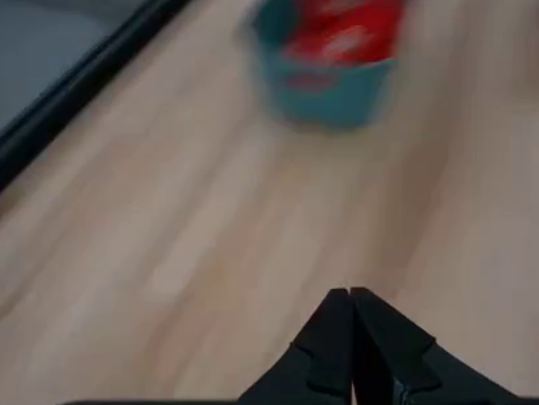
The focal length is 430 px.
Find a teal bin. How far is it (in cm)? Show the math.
Position in the image: (319, 93)
Endpoints: (253, 31), (373, 111)
Apparent size = √((373 - 253)² + (111 - 31)²) = 144 px
Actual size ≈ 10.0 cm
Distance = focal length × actual size / apparent size = 430 × 10.0 / 144 = 29.9 cm
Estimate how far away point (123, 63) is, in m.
0.354
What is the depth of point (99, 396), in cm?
21.6
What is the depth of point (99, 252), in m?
0.261
